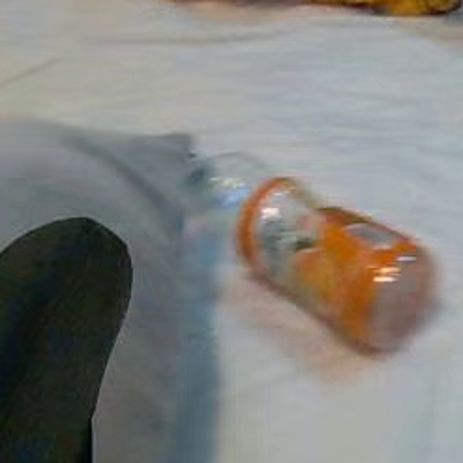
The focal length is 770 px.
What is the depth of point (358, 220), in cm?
38.4
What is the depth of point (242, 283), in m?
0.415
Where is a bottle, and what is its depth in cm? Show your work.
Position in the image: (343, 265)
Edge pixels: (282, 291), (338, 207)
Size in pixels = sqrt((338 - 282)^2 + (291 - 207)^2) = 101 px
Real size: about 5.1 cm
Distance = focal length * real size / size in pixels = 770 * 5.1 / 101 = 38.9 cm
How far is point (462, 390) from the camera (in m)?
0.352
